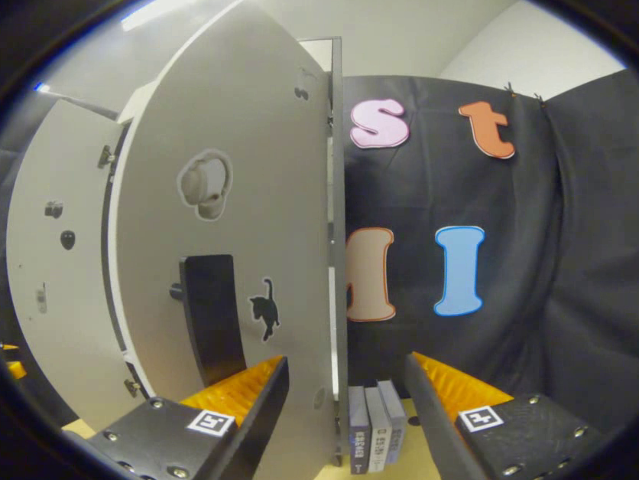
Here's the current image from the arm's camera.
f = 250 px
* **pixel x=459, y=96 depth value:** 0.65 meters
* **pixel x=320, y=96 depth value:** 0.31 meters
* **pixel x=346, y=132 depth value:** 0.74 meters
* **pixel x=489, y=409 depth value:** 0.05 meters
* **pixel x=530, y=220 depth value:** 0.58 meters
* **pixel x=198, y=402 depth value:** 0.08 meters
